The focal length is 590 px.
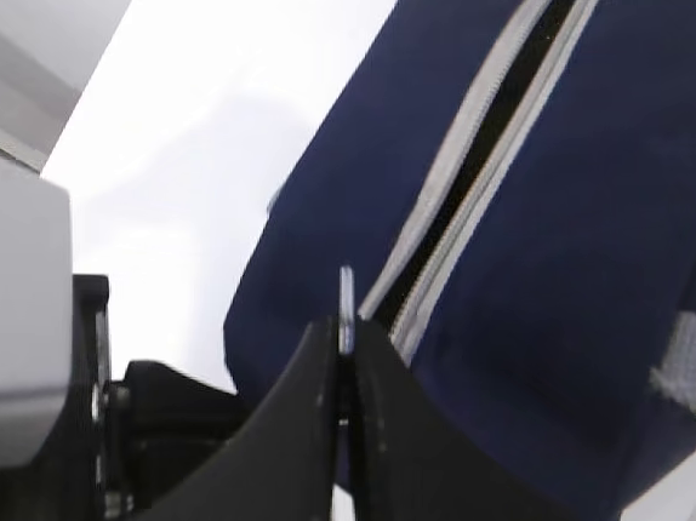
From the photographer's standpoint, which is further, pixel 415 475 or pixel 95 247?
pixel 95 247

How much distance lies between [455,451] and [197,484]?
0.101ft

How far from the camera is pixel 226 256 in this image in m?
0.500

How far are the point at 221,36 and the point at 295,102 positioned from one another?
0.481ft

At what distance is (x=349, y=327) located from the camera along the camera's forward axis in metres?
0.112

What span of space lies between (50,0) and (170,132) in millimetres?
404

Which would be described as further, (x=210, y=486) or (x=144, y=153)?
(x=144, y=153)

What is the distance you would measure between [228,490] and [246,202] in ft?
1.501

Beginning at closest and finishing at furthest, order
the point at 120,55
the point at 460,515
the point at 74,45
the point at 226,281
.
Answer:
the point at 460,515 → the point at 226,281 → the point at 120,55 → the point at 74,45

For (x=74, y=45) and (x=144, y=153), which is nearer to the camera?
(x=144, y=153)

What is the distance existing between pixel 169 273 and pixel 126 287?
4.6 centimetres

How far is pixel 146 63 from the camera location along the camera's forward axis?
657mm

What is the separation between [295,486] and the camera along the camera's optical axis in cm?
6.7

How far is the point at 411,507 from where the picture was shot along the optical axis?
63 millimetres

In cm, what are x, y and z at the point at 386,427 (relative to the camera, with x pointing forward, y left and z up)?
(8.1, -0.5, -2.2)

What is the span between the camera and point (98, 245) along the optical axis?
0.576 metres

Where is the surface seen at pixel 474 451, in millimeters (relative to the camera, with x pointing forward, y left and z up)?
(75, -16, -24)

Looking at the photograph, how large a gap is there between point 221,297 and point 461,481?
1.422ft

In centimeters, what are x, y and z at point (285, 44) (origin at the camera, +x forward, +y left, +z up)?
(56.4, 6.0, 20.8)

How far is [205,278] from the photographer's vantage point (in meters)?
0.502

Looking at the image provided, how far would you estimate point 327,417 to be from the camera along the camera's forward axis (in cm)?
8.7

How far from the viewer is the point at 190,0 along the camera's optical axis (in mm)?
660

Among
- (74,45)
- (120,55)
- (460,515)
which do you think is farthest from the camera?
(74,45)
